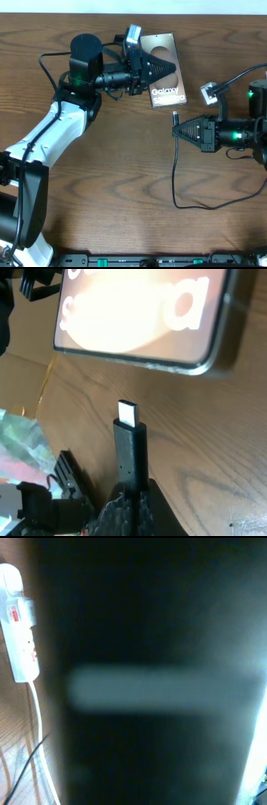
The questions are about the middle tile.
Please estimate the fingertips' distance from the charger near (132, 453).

2.2 centimetres

